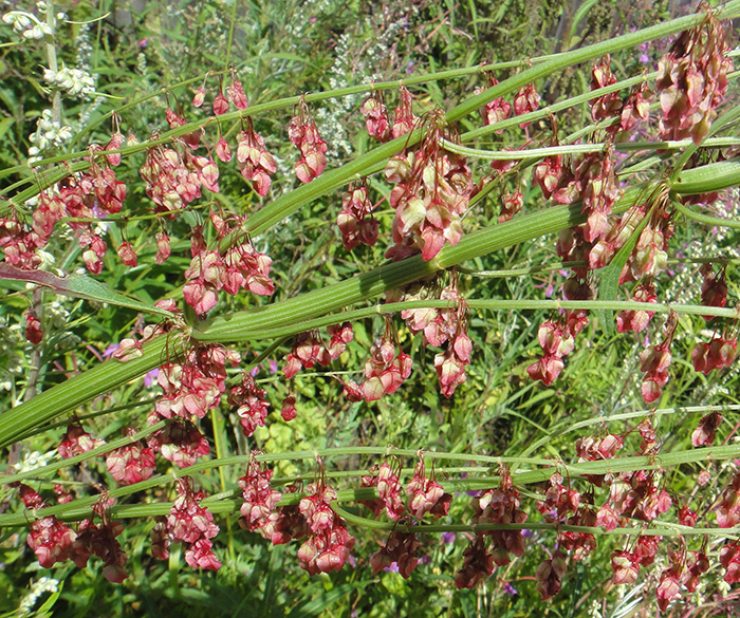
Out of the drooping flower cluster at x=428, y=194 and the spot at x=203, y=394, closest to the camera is the drooping flower cluster at x=428, y=194.
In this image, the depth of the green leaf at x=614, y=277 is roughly 10.8 inches.
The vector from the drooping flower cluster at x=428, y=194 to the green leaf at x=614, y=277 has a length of 2.3 inches.
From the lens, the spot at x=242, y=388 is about 13.5 inches away.
